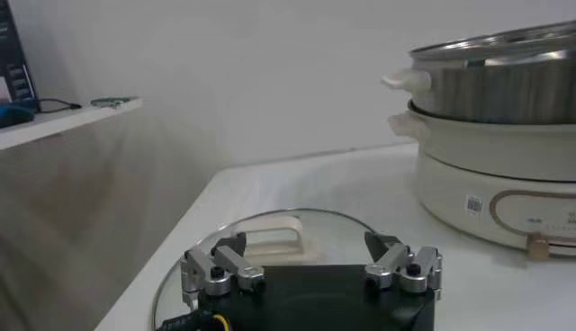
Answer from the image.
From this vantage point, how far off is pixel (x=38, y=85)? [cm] around 73.2 cm
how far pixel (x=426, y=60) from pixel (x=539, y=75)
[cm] around 11.5 cm
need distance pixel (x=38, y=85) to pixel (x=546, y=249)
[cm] around 103.1 cm
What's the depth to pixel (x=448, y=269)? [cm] around 31.9 cm
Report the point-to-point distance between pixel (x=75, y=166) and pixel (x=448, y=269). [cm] around 90.9 cm
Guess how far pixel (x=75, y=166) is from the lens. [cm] around 80.1 cm
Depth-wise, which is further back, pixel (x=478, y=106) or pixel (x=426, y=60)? pixel (x=426, y=60)
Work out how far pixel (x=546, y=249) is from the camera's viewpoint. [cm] around 29.2 cm
